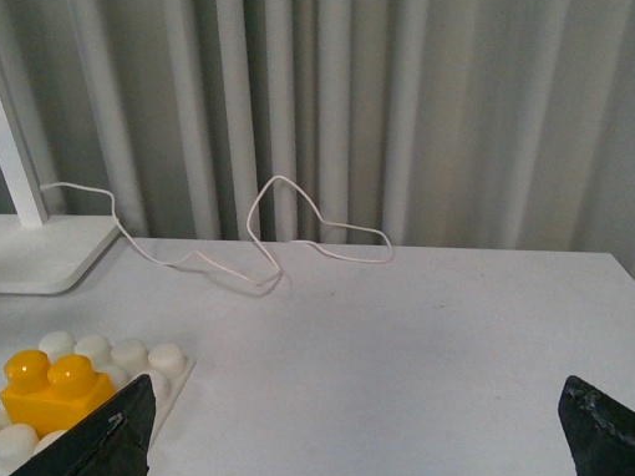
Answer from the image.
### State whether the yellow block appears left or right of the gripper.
Left

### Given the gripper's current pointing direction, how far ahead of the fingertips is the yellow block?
Roughly 15.2cm

